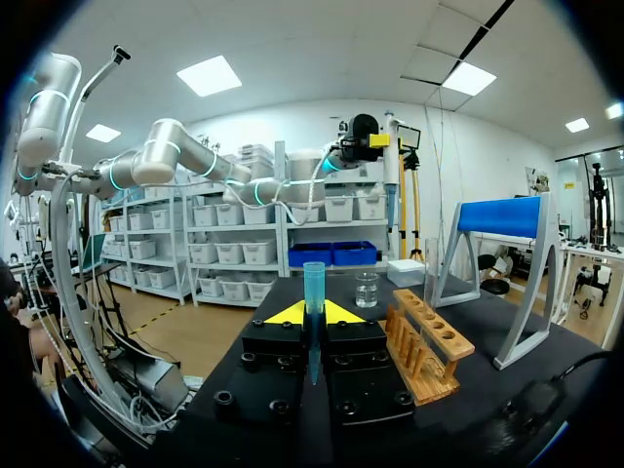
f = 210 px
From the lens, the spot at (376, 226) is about 2.5m away.
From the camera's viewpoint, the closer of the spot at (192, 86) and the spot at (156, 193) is the spot at (192, 86).
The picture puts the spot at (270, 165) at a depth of 2.2m.
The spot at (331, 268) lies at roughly 1.9m from the camera.
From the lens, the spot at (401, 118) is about 2.4m away.
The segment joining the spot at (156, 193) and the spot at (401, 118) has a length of 3.5m.
